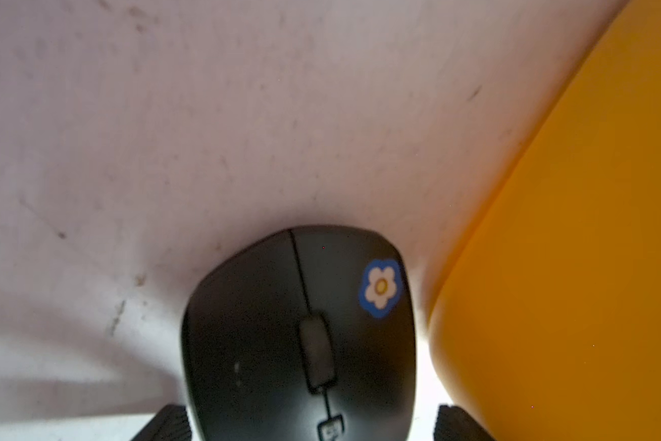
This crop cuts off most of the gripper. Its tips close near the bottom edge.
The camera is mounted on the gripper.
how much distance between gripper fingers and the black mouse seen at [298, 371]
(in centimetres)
Approximately 3.1 centimetres
